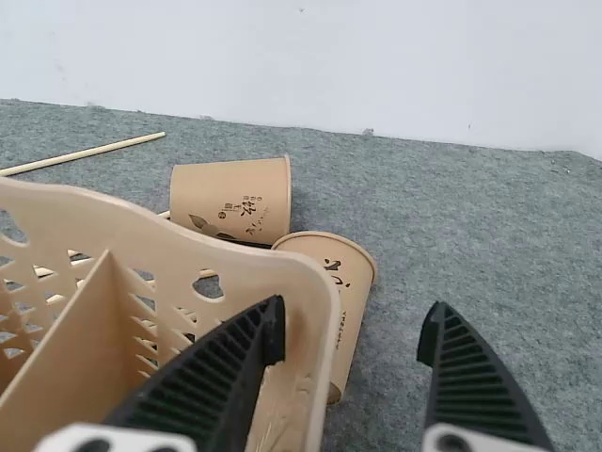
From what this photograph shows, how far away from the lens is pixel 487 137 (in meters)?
0.58

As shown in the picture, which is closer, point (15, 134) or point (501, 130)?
point (15, 134)

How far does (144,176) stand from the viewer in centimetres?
42.7

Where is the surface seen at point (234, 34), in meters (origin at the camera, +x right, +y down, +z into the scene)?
(-0.081, -0.207, 0.458)

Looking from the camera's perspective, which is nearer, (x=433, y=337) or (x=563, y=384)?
(x=433, y=337)

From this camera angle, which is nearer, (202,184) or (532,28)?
(202,184)

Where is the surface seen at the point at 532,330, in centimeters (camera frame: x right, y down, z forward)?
(17.4, 8.0, 33.2)

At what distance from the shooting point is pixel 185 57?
47.9 centimetres

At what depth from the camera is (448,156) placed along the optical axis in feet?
1.65

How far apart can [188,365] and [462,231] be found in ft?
1.18

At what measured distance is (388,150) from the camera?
19.41 inches

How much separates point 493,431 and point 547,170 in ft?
1.70

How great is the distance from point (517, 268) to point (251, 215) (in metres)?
0.24

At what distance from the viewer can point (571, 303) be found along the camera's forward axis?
35.9 centimetres

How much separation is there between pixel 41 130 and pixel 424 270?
1.390 feet

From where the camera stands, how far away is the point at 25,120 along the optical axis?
1.539 feet

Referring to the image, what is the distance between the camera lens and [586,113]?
566 mm
